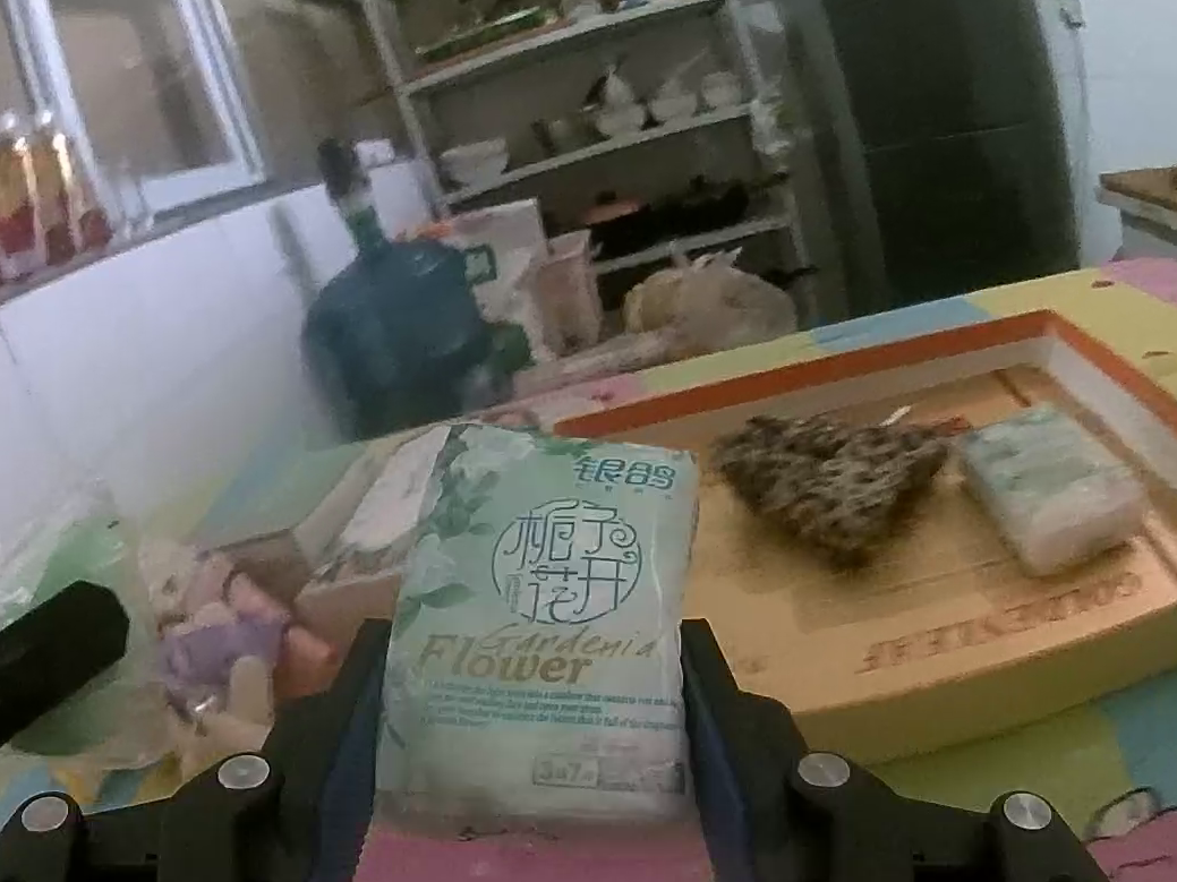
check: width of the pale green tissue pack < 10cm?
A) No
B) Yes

B)

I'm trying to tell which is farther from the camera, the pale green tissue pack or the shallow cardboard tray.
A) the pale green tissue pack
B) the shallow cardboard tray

B)

